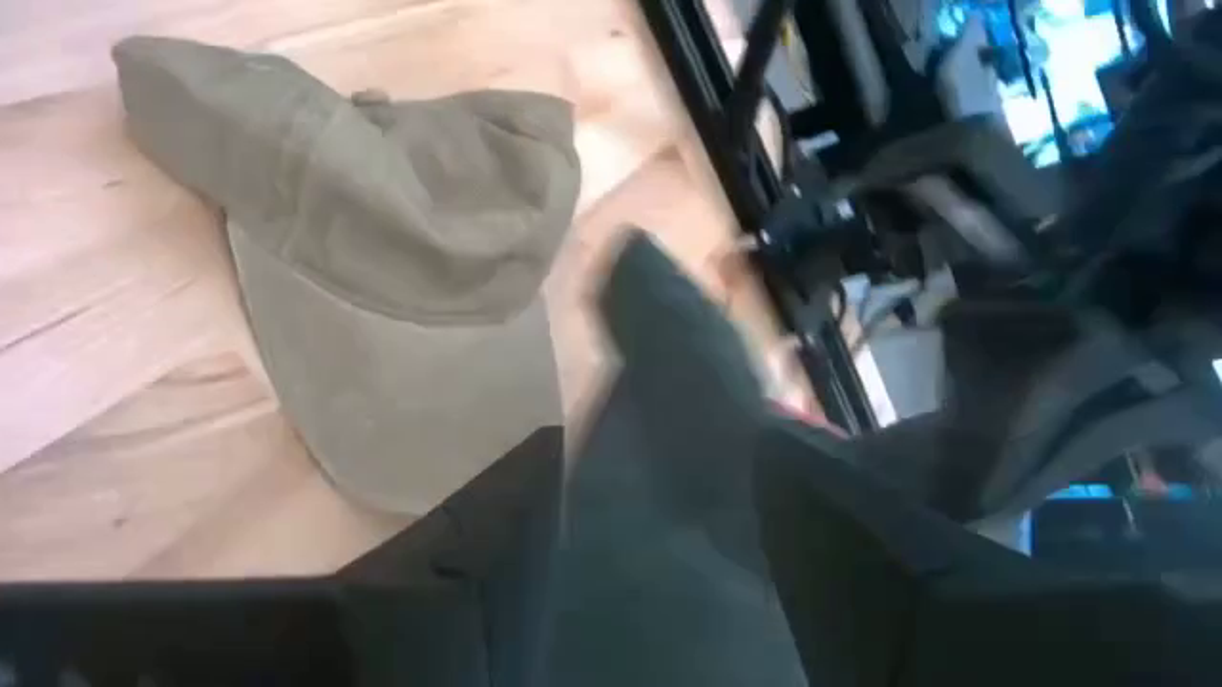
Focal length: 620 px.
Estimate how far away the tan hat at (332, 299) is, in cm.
22.7
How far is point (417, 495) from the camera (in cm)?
24.3
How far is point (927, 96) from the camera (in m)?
0.760
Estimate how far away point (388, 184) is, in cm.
20.4
